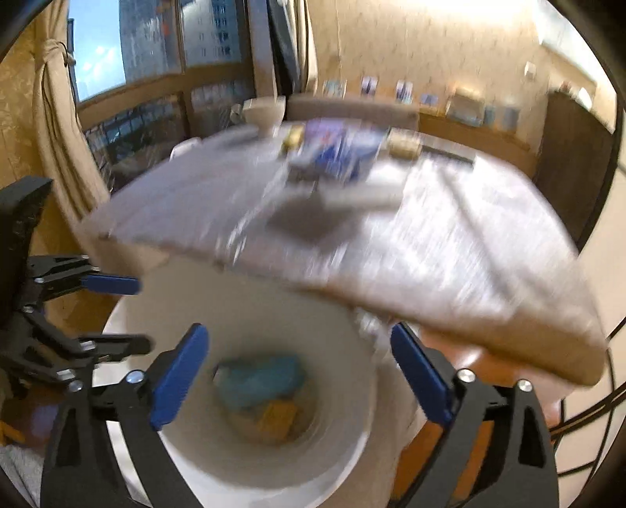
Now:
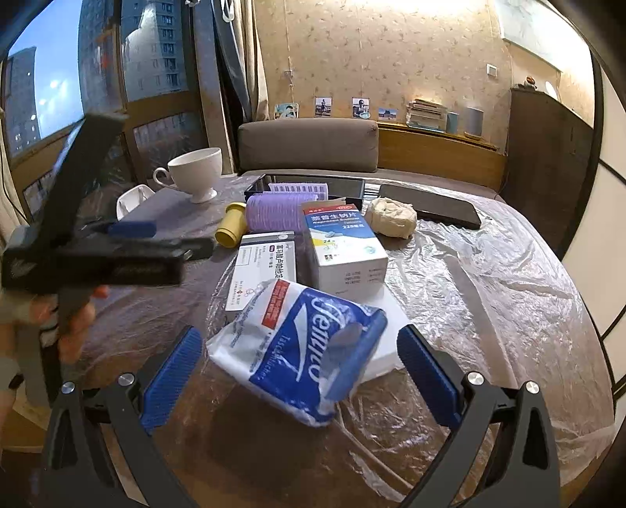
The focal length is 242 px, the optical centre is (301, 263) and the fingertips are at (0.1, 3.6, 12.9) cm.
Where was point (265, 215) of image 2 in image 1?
[318, 133]
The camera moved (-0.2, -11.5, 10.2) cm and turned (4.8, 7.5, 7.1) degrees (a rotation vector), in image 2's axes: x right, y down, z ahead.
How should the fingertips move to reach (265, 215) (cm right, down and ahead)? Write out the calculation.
Match in image 1: (318, 133)
Lens distortion: too large to triangulate
Depth by eye: about 23.1 cm
Right of the camera = (x - centre x) * depth / focal length = (265 - 301) * 23.1 / 242 = -3.4 cm
Down from the camera = (y - centre y) * depth / focal length = (215 - 263) * 23.1 / 242 = -4.6 cm
From the fingertips = (right, down, depth) - fingertips = (-3.4, -4.6, 23.1) - (0.1, 3.6, 12.9) = (-3.5, -8.2, 10.2) cm
Between the fingers? no
